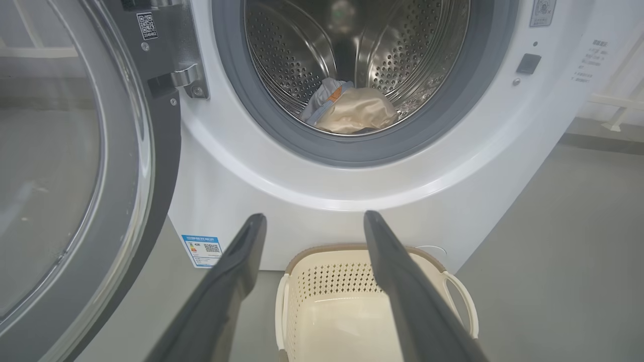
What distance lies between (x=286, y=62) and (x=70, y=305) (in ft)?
1.79

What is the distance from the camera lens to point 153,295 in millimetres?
466

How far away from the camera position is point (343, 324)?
46.6 centimetres

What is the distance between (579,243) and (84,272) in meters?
1.00

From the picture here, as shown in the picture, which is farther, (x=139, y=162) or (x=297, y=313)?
(x=297, y=313)

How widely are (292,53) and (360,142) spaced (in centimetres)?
32.9

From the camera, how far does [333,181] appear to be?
38.2 centimetres

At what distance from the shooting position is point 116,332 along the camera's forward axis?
412 mm

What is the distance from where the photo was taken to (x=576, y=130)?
1.10 m

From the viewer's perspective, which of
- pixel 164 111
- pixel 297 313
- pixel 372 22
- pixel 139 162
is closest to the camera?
pixel 139 162

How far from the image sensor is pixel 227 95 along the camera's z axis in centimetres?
29.5

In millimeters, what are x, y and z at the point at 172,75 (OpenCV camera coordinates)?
(-149, -100, 240)

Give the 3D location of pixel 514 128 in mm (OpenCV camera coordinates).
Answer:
(253, -62, 316)

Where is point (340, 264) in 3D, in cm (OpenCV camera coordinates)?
(3.5, 16.7, 45.8)

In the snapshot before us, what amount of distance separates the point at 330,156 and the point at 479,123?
0.20 m

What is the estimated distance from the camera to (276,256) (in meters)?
0.48

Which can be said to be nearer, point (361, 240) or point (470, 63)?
point (470, 63)

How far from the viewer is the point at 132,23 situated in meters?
0.19

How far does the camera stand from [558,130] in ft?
1.03

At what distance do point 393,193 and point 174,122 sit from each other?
0.32 meters

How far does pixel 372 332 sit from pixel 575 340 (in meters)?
0.40

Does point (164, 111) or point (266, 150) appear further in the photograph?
point (266, 150)

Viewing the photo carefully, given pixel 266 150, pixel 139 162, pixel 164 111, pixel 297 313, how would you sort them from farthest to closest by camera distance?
pixel 297 313, pixel 266 150, pixel 164 111, pixel 139 162
